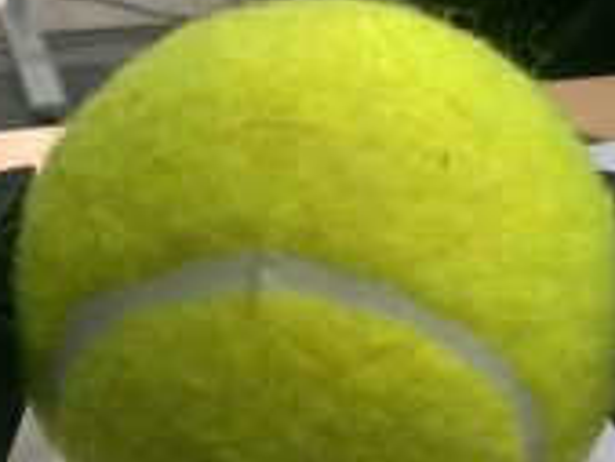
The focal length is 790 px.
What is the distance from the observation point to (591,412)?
0.08m

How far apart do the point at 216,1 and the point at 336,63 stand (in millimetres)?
2133

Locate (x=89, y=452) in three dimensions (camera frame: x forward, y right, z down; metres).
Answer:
(0.079, -0.023, 0.023)

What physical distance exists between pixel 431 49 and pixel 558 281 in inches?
1.02

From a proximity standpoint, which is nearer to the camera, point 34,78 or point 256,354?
point 256,354

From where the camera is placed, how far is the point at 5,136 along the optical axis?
0.44 metres

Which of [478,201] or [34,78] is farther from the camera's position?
[34,78]

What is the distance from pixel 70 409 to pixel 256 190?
31 mm

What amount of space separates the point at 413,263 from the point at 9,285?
51 mm

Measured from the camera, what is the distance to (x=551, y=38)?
1.77m

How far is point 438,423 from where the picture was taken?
0.230 ft

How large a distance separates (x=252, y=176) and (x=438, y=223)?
17 mm

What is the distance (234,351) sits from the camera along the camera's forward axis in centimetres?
6.9

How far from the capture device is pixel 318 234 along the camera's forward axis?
0.07 m

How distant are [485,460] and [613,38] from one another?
1.74 m

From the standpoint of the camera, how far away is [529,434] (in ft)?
0.25

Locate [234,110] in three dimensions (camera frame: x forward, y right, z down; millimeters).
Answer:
(73, -7, -11)

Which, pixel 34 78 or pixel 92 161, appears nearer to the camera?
pixel 92 161

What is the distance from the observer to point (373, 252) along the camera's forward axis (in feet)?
0.23

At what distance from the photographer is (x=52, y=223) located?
81 mm

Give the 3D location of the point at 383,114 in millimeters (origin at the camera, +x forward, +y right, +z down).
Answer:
(73, 7, -10)
